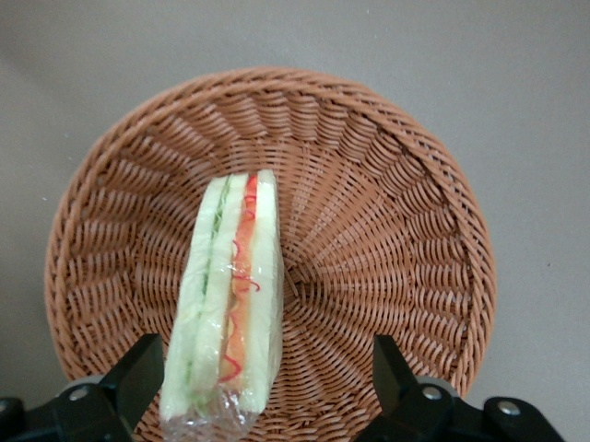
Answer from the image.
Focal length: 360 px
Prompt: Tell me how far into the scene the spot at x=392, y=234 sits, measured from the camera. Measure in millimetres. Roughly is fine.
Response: 268

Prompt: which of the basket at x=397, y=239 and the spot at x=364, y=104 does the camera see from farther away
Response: basket at x=397, y=239

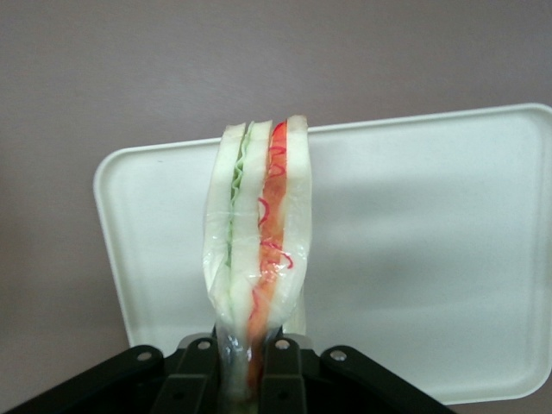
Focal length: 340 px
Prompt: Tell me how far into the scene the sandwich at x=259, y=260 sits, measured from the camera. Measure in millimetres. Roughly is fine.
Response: 141

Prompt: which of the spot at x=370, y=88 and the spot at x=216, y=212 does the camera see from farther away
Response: spot at x=370, y=88

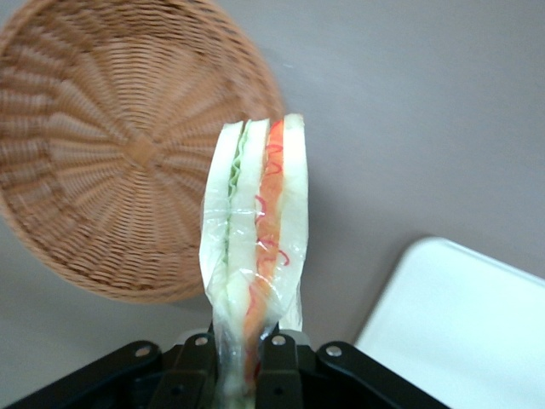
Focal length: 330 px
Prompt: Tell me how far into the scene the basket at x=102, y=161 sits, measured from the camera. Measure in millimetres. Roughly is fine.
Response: 343

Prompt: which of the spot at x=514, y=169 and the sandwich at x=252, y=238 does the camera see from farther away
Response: spot at x=514, y=169

